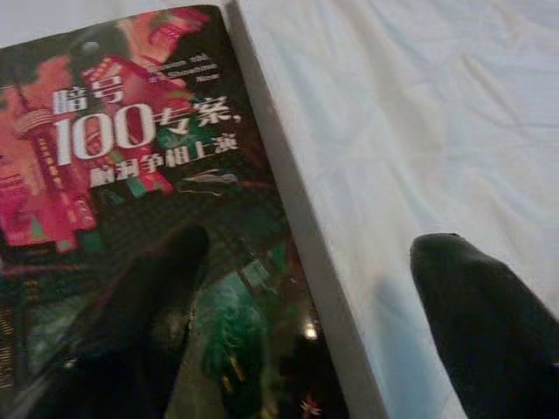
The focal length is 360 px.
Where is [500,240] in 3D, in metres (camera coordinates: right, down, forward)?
(0.093, 0.013, 0.149)

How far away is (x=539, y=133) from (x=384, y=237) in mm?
98

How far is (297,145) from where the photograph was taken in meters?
0.17

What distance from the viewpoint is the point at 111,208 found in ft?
0.47

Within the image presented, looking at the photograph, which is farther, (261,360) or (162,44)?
(162,44)

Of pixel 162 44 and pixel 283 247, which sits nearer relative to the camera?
pixel 283 247

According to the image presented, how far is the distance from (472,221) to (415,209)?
0.03 metres

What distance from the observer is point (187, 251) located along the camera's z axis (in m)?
0.09

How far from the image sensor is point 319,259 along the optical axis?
145mm

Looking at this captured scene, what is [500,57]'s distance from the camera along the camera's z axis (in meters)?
0.19

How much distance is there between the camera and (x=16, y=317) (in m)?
0.13

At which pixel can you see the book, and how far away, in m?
[131, 175], 0.148 m

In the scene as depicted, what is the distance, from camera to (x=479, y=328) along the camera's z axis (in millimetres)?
66

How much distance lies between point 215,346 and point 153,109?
0.11 metres

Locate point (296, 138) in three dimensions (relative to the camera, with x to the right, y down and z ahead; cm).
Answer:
(0.8, -3.4, 17.1)

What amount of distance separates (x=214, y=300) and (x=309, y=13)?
0.17 metres

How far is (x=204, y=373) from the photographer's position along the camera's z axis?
0.396 feet

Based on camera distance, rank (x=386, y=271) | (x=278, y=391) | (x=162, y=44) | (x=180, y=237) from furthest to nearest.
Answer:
(x=162, y=44)
(x=386, y=271)
(x=278, y=391)
(x=180, y=237)
